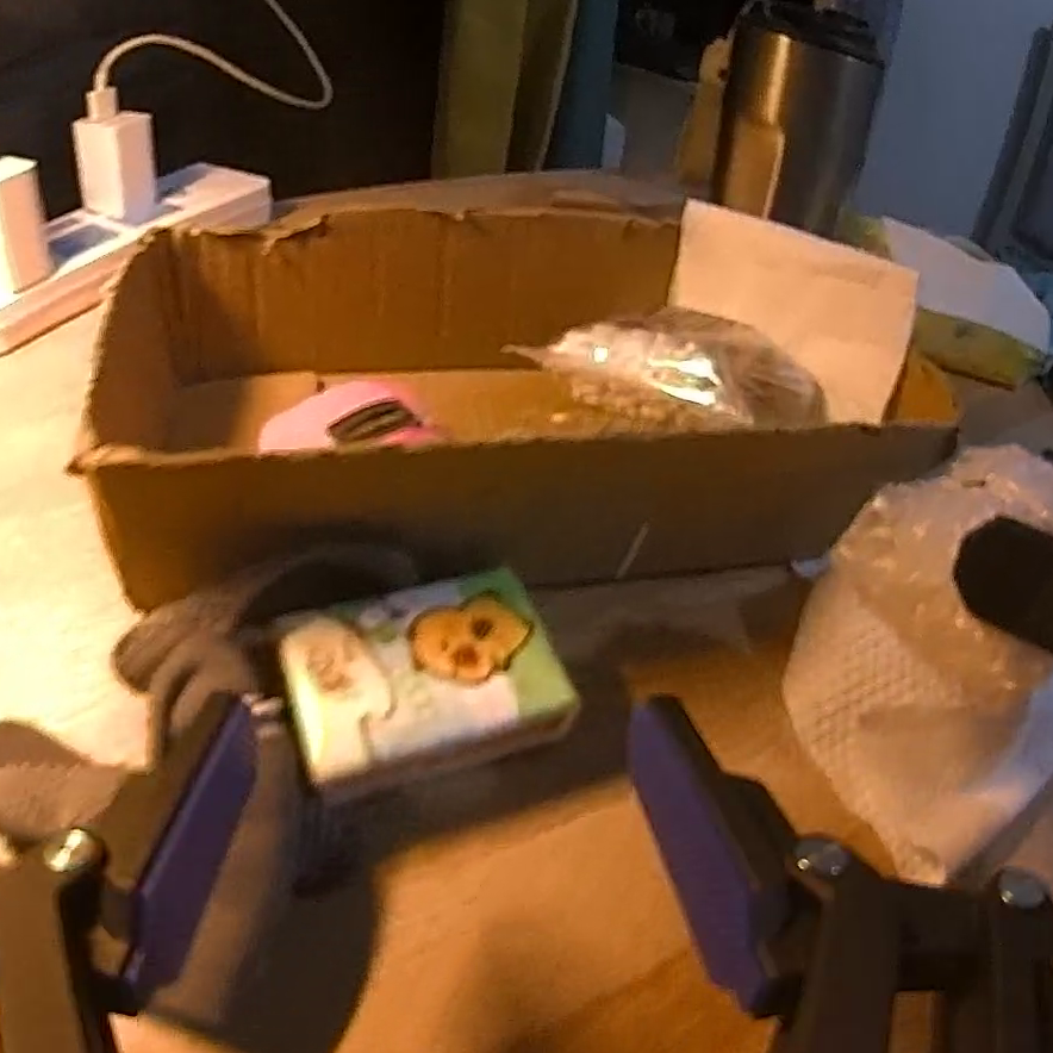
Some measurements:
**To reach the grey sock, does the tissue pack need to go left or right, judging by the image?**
left

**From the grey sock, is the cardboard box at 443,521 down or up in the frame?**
up

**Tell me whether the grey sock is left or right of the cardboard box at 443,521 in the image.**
left

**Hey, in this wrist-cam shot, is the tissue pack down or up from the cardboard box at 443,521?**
down

